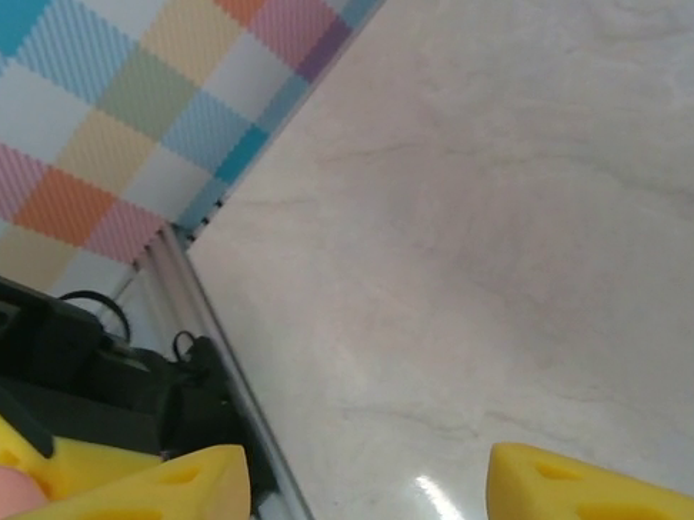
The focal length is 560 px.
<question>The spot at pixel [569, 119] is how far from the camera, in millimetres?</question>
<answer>About 433 mm from the camera.</answer>
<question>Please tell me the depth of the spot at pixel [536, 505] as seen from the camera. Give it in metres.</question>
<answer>Roughly 0.068 m.</answer>
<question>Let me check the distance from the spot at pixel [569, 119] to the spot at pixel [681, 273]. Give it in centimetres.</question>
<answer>Approximately 15.2 cm.</answer>
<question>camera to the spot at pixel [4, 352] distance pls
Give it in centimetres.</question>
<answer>18.7 cm from the camera.</answer>
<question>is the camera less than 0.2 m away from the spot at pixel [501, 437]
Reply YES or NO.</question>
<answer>NO</answer>
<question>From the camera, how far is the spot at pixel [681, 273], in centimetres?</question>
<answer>The camera is 34.6 cm from the spot at pixel [681, 273].</answer>
